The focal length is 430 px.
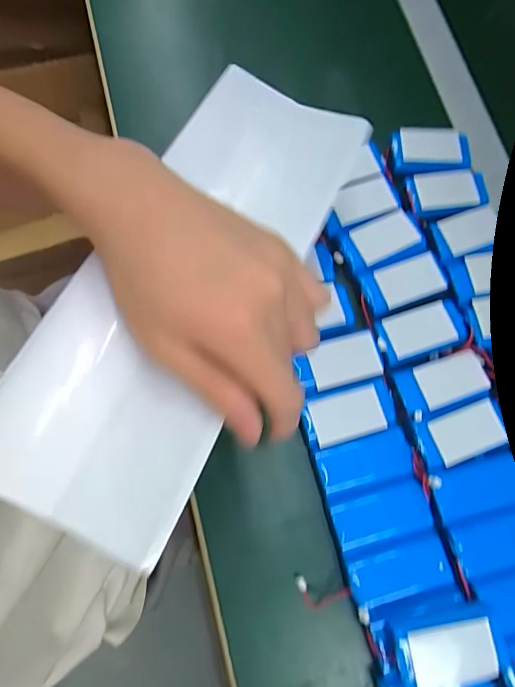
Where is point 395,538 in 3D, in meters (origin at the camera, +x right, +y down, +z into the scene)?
(0.093, 0.132, 0.289)

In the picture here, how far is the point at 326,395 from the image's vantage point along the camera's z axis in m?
0.30

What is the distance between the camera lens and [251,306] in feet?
0.61

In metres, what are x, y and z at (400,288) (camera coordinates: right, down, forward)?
(0.109, -0.042, 0.324)

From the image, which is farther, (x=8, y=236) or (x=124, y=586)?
(x=8, y=236)

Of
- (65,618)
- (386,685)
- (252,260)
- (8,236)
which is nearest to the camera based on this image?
(252,260)

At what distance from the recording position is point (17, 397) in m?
0.21

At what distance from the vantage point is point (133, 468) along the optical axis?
0.21 m

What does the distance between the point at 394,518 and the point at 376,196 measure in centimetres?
24.3

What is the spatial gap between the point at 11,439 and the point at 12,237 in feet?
2.23

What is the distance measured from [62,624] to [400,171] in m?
0.46

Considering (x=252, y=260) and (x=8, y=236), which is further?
(x=8, y=236)

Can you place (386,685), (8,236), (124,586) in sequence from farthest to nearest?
(8,236) > (124,586) > (386,685)

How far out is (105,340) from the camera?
23.4 cm

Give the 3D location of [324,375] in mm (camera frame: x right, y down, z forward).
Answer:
(48, 23, 307)

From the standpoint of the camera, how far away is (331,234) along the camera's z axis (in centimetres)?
33.5

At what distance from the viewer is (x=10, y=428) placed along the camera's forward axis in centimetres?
20.6

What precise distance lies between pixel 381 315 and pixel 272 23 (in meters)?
0.54

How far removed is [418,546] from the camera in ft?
0.94

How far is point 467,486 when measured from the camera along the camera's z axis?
0.969 ft

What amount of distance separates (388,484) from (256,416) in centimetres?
14.7

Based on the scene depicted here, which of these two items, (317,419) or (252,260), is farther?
(317,419)

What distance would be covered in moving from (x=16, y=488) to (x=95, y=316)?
0.09 m
